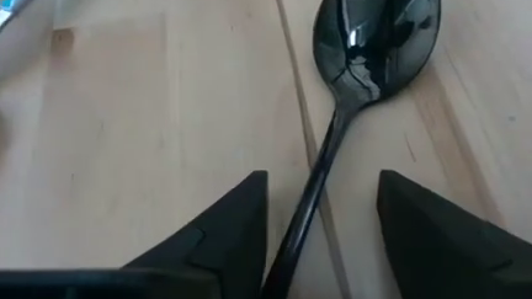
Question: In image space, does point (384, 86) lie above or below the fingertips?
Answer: above

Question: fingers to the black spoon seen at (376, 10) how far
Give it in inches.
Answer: 2.2 in

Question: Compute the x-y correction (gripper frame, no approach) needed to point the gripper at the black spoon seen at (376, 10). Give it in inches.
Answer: right: 0.7 in, up: 1.8 in

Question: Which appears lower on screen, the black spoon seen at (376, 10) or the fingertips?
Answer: the fingertips

